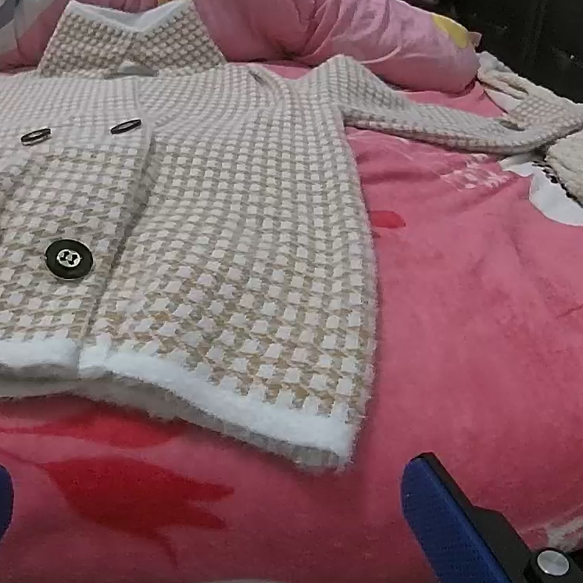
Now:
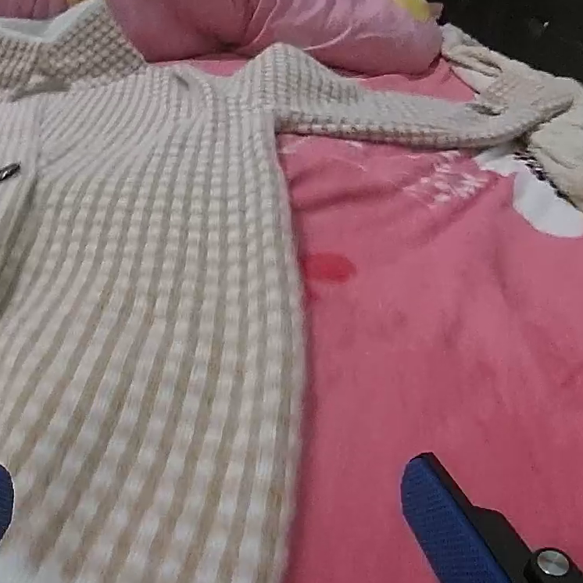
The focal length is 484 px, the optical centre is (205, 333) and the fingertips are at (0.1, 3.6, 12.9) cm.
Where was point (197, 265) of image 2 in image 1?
[291, 202]
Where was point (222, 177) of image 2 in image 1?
[303, 148]
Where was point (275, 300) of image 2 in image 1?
[353, 227]
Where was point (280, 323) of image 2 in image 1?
[359, 242]
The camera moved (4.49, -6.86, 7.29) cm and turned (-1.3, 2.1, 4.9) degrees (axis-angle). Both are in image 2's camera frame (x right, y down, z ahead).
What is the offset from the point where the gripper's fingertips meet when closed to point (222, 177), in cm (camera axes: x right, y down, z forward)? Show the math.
In image 1: (303, 148)
Lens distortion: too large to triangulate
Estimated depth ≈ 32.0 cm
Right of the camera ≈ 1.1 cm
Down from the camera ≈ -10.8 cm
From the fingertips = (right, down, depth) - fingertips = (1.1, -10.8, 32.0) - (0.1, 3.6, 12.9) = (1.0, -14.4, 19.1) cm
Would closing now pinch that exact spot? no
